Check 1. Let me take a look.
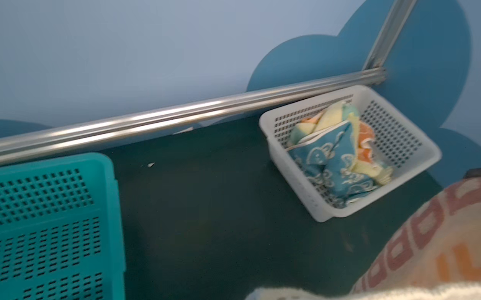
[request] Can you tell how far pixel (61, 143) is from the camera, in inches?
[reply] 19.2 inches
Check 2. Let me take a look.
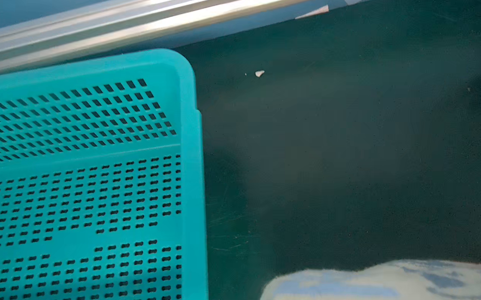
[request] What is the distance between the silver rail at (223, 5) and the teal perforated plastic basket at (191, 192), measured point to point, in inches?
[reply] 7.8 inches
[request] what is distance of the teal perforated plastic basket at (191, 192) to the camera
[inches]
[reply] 7.3 inches
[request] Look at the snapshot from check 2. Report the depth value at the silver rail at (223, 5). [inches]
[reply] 11.2 inches
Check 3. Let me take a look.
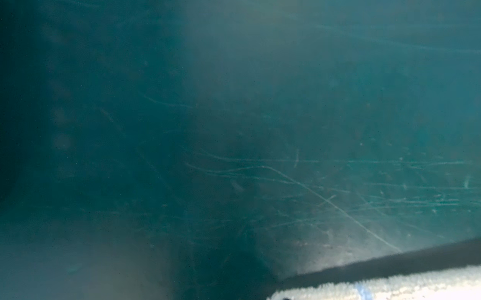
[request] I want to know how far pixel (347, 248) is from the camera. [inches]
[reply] 3.7 inches
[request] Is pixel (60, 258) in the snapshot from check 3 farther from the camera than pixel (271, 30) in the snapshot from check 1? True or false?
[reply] False
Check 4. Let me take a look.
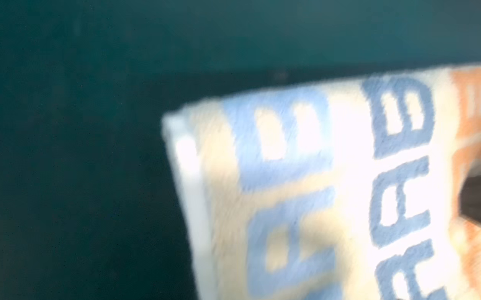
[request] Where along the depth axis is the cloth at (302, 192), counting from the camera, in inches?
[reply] 3.6 inches
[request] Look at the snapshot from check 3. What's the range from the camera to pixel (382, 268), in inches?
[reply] 3.6 inches
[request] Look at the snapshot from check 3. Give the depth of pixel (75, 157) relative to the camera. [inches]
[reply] 3.8 inches
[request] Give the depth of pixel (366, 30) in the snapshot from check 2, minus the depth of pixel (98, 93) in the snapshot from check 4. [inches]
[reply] 9.0 inches
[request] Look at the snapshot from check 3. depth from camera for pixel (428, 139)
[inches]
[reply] 3.6 inches
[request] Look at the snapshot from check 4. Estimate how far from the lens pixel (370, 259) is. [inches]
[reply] 4.2 inches
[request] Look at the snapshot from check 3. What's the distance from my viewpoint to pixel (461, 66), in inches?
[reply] 3.6 inches
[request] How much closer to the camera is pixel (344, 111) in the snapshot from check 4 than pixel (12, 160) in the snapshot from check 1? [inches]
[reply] 14.5 inches
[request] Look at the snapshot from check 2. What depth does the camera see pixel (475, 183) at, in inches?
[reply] 9.4 inches
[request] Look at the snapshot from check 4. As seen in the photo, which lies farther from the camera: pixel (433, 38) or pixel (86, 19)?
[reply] Pixel (433, 38)
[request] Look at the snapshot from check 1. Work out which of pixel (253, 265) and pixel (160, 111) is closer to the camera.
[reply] Pixel (253, 265)
